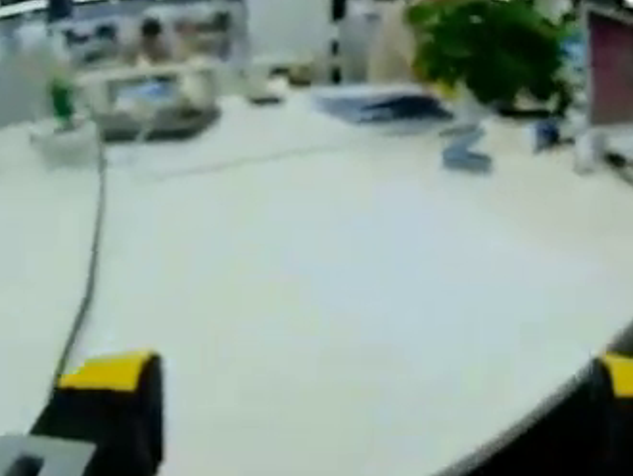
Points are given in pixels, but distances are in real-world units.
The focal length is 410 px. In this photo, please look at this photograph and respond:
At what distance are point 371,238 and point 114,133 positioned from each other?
57.2cm

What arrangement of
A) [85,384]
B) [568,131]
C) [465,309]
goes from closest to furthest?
[85,384], [465,309], [568,131]

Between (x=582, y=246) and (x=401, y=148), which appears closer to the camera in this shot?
(x=582, y=246)

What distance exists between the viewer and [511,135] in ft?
1.939

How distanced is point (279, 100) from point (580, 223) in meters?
0.861

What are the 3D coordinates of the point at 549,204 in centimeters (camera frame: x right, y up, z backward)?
(25.6, 3.1, -40.1)

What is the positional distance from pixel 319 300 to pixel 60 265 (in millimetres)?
235

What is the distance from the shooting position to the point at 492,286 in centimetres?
27.8

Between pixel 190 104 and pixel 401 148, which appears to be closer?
pixel 401 148

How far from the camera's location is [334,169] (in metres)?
0.530

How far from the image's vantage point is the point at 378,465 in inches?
6.40

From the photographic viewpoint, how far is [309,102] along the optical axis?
101.9 centimetres

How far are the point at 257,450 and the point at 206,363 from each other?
0.067m

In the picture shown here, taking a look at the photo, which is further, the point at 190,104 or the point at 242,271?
the point at 190,104

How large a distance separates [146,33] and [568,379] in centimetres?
413.8

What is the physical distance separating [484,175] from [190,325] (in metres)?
0.407

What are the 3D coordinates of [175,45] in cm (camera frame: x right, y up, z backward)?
(-150.1, 185.1, -365.1)

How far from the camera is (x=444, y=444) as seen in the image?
16.9 cm

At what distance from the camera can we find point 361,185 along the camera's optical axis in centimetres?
47.5

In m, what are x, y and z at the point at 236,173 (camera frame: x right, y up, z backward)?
(-0.105, 0.081, -0.526)

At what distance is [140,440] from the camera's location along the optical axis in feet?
0.251

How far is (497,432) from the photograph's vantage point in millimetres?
168

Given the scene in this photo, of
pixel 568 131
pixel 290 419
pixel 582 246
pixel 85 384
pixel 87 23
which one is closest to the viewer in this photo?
pixel 85 384
